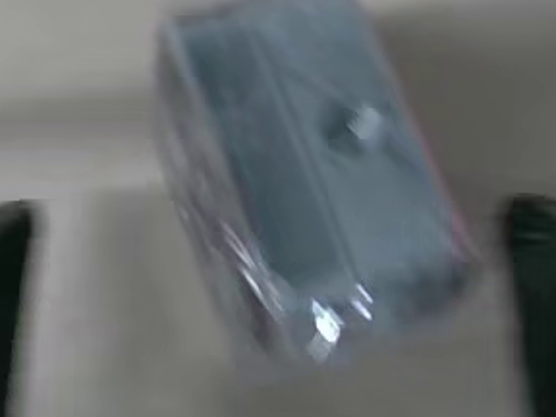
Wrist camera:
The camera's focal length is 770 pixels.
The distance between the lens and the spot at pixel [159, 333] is 4 in.
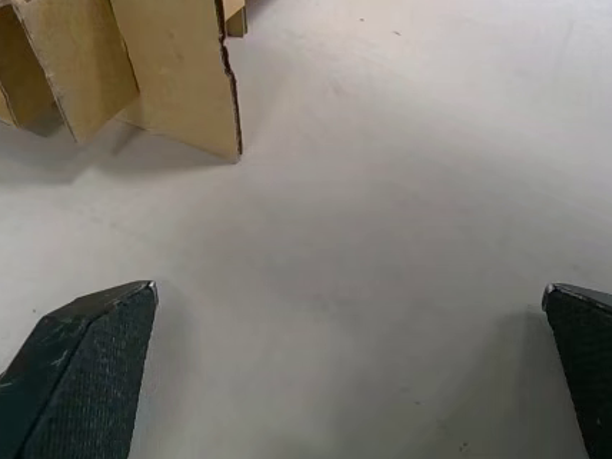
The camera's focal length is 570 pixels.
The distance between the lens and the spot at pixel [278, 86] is 6 in.
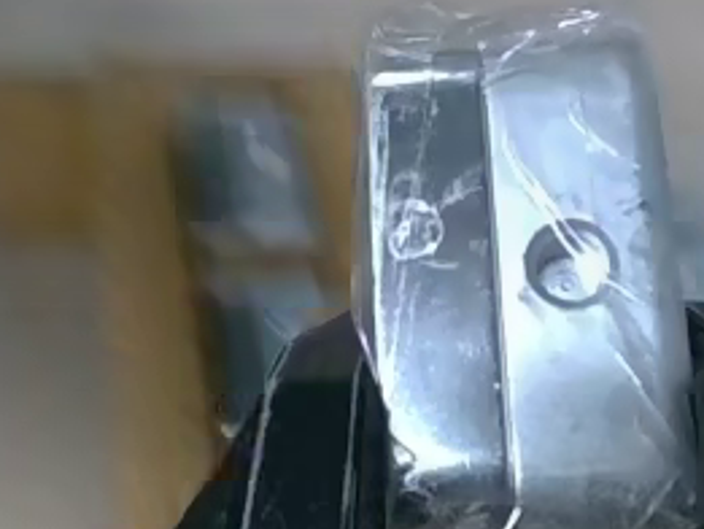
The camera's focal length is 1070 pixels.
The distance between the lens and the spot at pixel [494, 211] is 3 in.
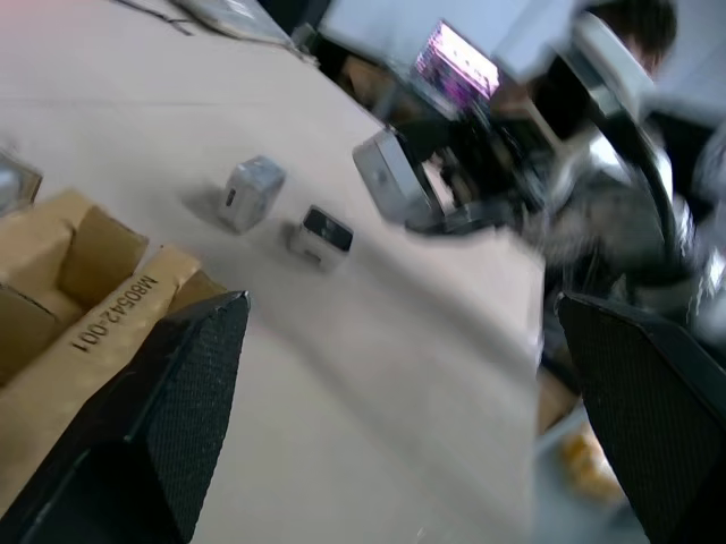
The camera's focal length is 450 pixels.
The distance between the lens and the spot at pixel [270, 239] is 12 in.
